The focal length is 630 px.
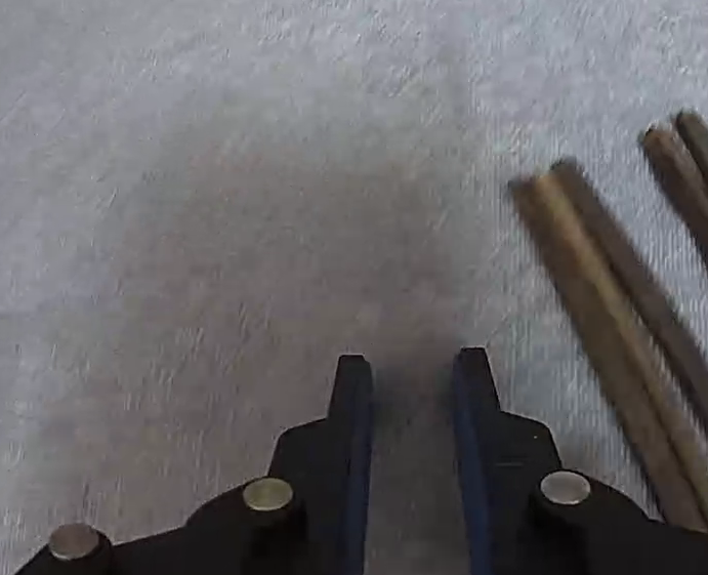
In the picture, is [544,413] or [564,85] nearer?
[544,413]

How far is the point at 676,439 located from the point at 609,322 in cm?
3.0

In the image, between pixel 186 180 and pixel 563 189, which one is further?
pixel 186 180

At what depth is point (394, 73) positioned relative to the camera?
0.554 ft

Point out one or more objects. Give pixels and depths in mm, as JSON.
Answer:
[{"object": "bench", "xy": [199, 124], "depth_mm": 174}]

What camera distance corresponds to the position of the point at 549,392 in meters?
0.128

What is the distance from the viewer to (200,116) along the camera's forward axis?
17.5 centimetres

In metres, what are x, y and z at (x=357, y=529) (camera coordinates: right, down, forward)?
(0.000, 0.036, 0.088)

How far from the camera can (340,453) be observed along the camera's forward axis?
0.096m

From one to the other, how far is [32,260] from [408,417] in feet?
0.375

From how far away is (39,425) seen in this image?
14.5 centimetres

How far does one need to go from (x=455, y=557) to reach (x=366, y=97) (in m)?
0.119

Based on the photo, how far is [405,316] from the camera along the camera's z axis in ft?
0.461

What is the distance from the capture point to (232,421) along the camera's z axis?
13.8 cm

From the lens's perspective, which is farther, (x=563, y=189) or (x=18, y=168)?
(x=18, y=168)

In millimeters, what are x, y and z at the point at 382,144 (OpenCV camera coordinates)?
(7, -37, 160)

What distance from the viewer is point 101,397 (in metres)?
0.145

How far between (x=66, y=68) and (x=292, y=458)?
170mm
